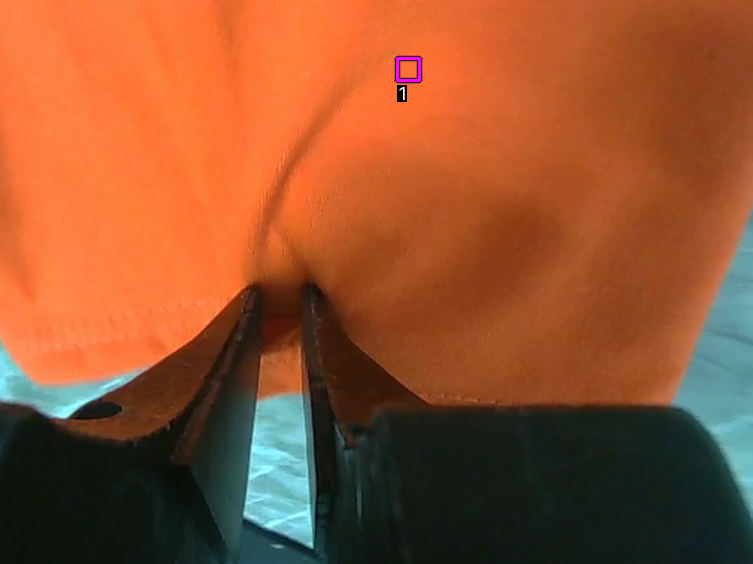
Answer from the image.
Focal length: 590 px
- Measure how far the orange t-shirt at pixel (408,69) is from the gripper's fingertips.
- 0.067 m
